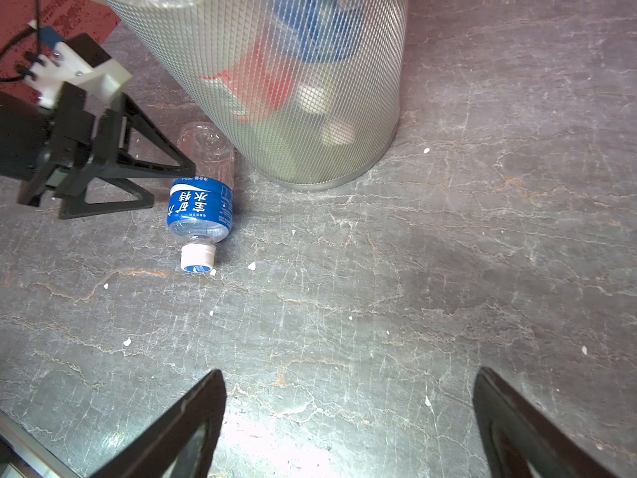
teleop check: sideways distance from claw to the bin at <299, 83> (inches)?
left: 1.2 in
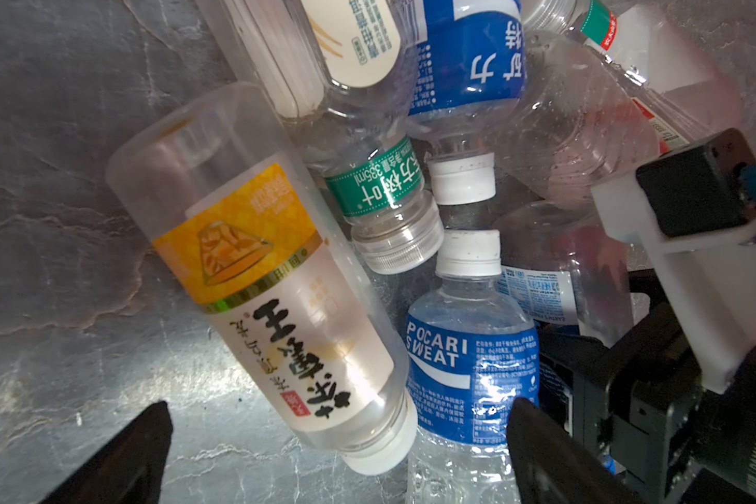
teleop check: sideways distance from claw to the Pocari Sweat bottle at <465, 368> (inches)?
right: 2.2 in
